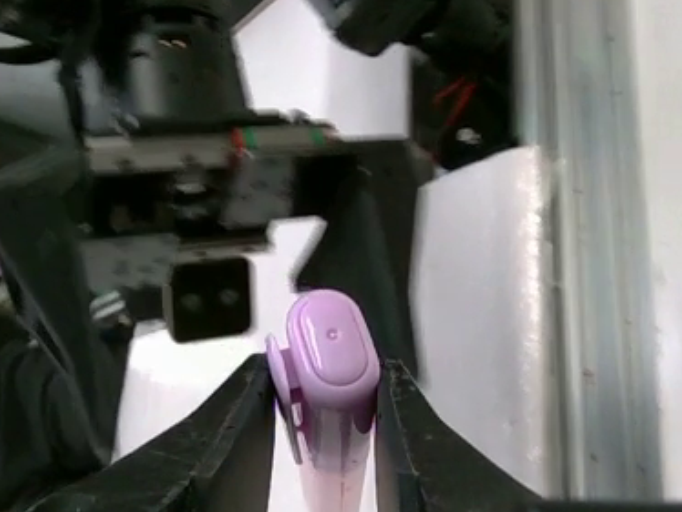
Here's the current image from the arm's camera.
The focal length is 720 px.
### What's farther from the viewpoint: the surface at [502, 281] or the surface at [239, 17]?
The surface at [239, 17]

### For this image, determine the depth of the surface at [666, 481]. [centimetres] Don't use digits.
Thirty-six centimetres

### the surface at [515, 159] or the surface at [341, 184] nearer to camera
The surface at [341, 184]

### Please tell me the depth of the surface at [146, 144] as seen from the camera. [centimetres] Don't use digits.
Twenty-two centimetres

